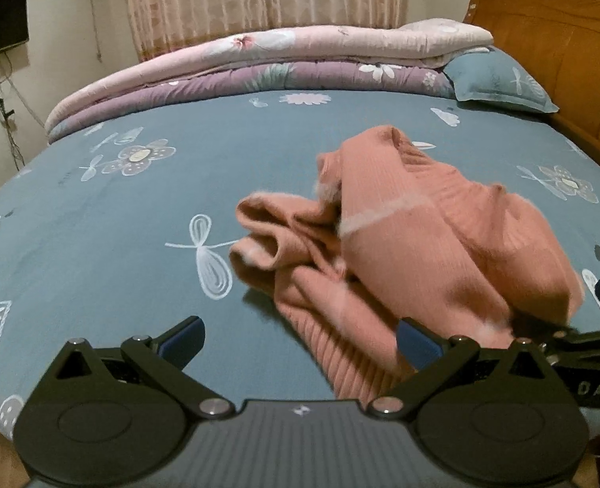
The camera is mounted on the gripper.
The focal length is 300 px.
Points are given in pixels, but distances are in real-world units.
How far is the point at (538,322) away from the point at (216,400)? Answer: about 193 mm
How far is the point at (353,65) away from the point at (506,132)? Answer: about 518 mm
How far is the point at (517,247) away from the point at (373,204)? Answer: about 92 mm
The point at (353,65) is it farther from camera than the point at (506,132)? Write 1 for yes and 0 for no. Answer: 1
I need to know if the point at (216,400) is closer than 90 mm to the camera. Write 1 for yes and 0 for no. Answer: 1
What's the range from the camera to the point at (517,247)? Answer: about 136 mm
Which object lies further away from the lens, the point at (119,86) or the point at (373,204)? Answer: the point at (119,86)
